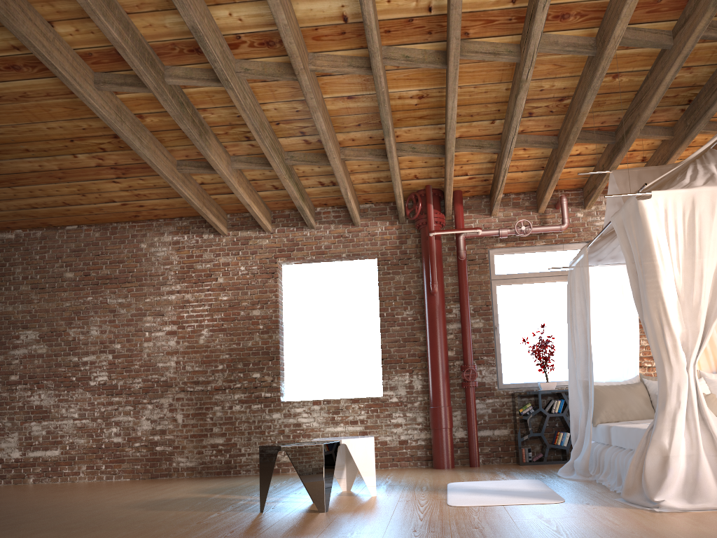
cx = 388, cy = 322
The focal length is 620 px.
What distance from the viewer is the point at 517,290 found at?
7816 millimetres

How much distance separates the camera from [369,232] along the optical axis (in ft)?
26.2

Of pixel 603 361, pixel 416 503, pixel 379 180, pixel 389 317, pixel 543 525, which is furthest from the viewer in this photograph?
pixel 389 317

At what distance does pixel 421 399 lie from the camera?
7629 mm

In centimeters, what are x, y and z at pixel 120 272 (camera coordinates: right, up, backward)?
(-355, 66, -817)

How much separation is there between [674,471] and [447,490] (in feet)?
6.52

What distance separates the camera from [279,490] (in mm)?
5886

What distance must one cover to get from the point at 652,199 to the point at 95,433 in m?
7.03

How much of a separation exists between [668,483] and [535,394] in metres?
3.37

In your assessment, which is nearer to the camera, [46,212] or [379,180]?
[379,180]

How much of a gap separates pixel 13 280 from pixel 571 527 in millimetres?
7919

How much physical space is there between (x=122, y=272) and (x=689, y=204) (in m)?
6.84

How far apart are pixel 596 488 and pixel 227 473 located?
15.1 feet

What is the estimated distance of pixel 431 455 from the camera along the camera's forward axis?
7.53m

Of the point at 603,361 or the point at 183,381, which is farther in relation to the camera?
the point at 183,381

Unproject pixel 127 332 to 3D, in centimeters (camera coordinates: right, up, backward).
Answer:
(-342, -13, -805)

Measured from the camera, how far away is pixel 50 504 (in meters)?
5.73

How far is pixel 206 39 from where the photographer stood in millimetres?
4293

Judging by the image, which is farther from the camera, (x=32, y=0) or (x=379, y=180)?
(x=379, y=180)

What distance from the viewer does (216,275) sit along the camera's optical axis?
26.4ft

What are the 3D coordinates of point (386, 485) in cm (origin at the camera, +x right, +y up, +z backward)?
(-2, -155, -585)

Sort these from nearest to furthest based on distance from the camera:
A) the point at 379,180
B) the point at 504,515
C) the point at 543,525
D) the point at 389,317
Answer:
the point at 543,525 < the point at 504,515 < the point at 379,180 < the point at 389,317

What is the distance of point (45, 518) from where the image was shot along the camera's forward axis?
191 inches
